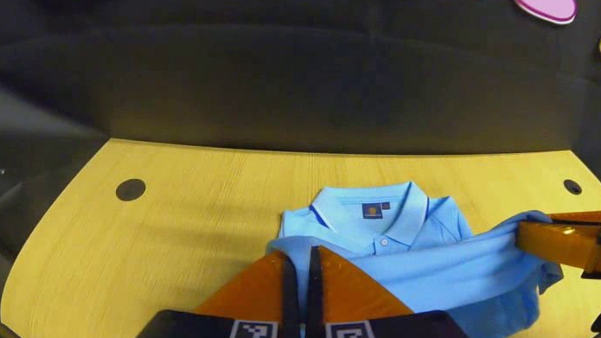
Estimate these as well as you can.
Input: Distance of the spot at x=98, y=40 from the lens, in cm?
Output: About 24.2 centimeters from the camera.
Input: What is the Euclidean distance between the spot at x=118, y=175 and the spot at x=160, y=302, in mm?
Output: Around 269 millimeters, point to point.
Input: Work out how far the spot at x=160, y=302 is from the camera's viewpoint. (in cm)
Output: Roughly 25.3 centimeters.
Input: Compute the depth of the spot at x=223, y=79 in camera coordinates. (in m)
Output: 0.312 meters, roughly.
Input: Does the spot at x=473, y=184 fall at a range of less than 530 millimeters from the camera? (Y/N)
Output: Y
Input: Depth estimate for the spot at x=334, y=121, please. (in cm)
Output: Estimated at 38.5 centimeters.
